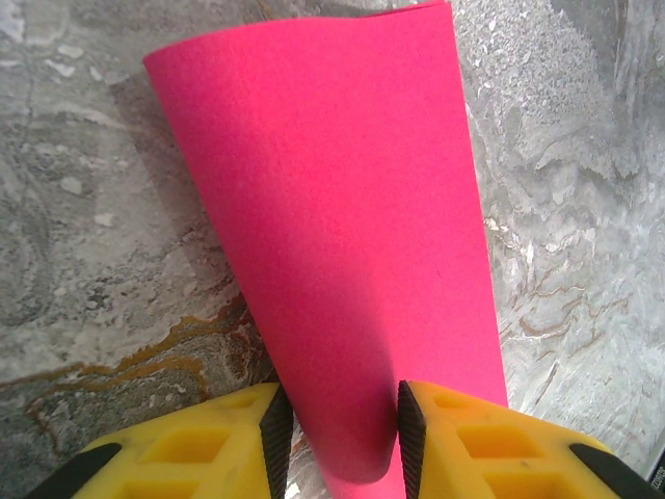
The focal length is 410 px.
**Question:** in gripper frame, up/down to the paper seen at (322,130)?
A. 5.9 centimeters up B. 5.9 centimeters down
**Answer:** A

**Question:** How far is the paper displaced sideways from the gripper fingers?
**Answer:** 0.4 centimeters to the left

